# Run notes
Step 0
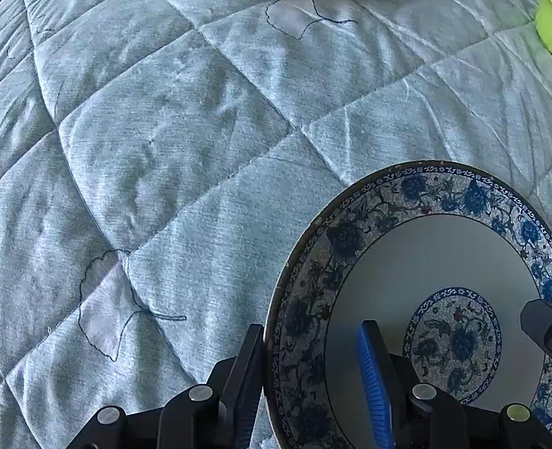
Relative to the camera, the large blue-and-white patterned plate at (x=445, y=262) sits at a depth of 5.3 inches.
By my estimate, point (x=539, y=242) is 5.2 inches from the camera.
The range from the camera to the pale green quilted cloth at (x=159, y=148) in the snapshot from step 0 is 5.9 inches.
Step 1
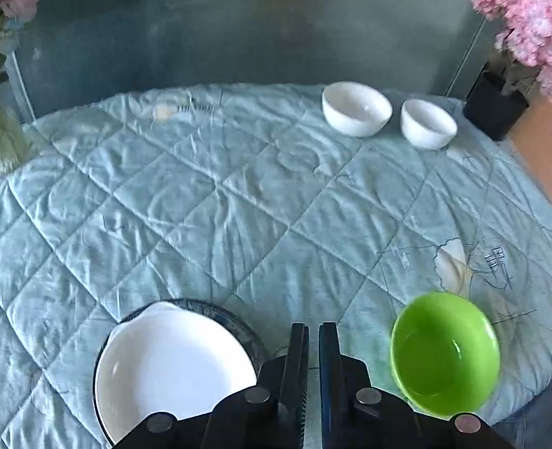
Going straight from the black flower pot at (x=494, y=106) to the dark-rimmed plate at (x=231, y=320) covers 24.9 inches.
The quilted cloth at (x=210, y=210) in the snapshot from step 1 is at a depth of 14.9 inches.
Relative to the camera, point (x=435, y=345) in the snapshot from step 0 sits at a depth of 4.9 inches.
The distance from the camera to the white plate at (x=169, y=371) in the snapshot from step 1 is 10.4 inches.
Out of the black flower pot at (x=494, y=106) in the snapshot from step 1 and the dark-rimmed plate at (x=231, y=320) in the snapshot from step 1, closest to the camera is the dark-rimmed plate.
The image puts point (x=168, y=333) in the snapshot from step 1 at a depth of 10.7 inches.
